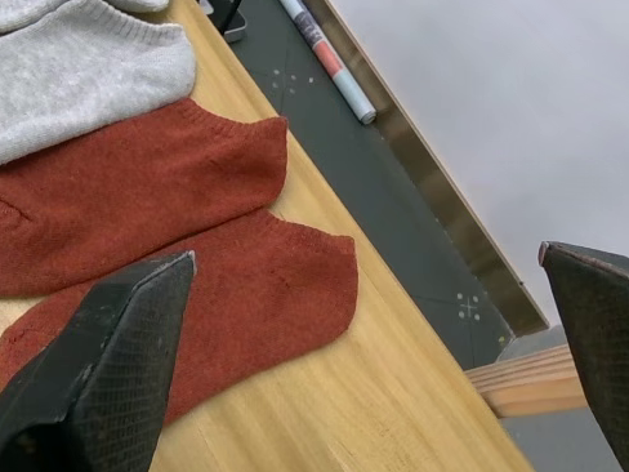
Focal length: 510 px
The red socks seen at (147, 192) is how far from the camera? Depth: 293 mm.
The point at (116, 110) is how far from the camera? Depth: 302 mm.
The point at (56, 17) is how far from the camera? Depth: 315 mm.
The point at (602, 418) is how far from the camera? Depth: 83 mm.
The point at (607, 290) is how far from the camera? Depth: 80 mm.
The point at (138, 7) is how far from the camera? Depth: 344 mm.
